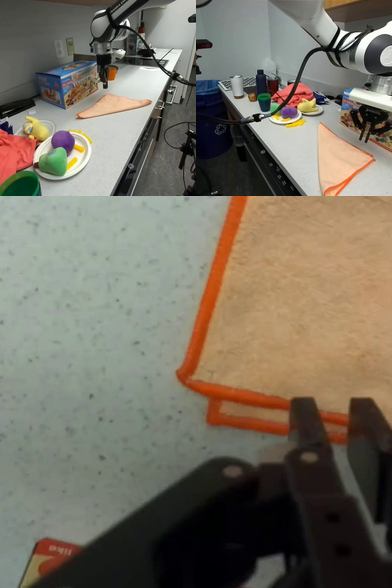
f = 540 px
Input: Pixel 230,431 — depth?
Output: 239 millimetres or so.
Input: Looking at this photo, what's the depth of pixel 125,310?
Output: 222 millimetres, roughly.
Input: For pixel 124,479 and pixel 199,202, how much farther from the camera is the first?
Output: Roughly 35 millimetres farther from the camera.
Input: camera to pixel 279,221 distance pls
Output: I'd say 210 millimetres.
